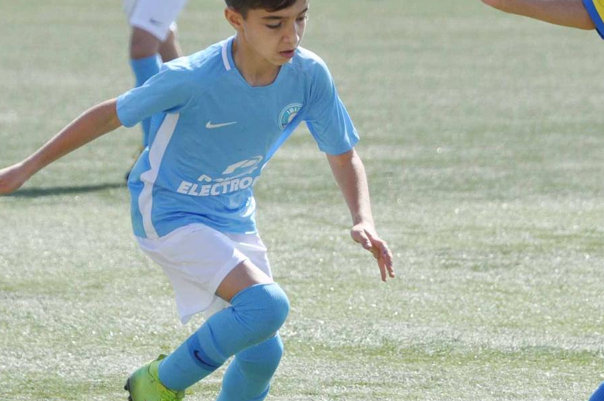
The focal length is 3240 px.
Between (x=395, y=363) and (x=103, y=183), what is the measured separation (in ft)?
24.4

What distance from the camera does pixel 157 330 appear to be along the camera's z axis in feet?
41.1

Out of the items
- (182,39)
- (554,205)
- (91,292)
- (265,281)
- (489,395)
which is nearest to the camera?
(265,281)

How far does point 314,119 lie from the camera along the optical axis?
9.39 metres

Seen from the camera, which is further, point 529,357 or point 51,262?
point 51,262

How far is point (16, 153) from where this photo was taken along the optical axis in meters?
20.1

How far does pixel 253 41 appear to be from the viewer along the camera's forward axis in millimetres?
8928

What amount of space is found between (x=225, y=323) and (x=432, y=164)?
11144 mm

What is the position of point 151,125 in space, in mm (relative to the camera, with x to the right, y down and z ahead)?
(-439, -219, 9472)

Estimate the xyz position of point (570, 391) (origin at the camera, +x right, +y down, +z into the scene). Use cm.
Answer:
(91, 64, 1093)

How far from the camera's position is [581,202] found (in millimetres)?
17731

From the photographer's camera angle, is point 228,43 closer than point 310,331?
Yes

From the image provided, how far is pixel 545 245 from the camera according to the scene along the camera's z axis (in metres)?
15.7

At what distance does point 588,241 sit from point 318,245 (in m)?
1.36

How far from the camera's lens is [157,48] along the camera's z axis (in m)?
20.3

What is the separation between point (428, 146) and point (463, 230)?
499 cm

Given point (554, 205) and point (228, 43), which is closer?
point (228, 43)

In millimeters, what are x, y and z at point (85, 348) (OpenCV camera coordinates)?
(-795, 543, 11928)

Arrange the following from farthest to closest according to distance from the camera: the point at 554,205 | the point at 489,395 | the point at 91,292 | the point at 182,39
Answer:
the point at 182,39 > the point at 554,205 > the point at 91,292 > the point at 489,395

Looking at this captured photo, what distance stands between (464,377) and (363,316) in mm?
1700

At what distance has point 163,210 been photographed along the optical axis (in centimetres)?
929

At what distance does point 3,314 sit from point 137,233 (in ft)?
11.2

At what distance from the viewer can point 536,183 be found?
1891cm
